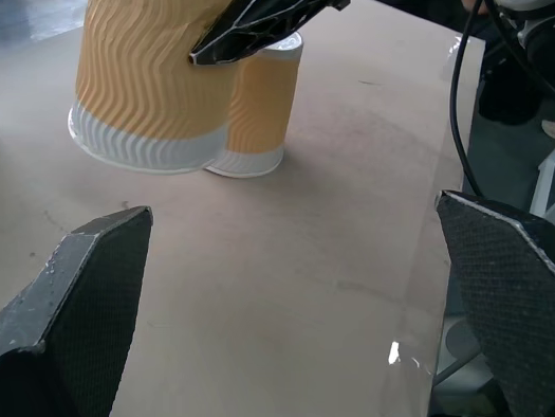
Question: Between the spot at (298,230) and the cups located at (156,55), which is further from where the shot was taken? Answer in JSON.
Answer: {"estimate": "spot at (298,230)"}

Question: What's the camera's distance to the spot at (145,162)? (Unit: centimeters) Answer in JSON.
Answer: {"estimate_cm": 18.1}

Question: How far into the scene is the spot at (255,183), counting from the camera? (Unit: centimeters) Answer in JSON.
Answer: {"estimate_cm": 27.7}

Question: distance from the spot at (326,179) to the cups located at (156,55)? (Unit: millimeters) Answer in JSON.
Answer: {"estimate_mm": 168}

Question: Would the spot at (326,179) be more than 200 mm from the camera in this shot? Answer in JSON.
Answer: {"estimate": true}

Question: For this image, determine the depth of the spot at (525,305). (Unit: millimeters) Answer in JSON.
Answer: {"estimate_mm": 71}

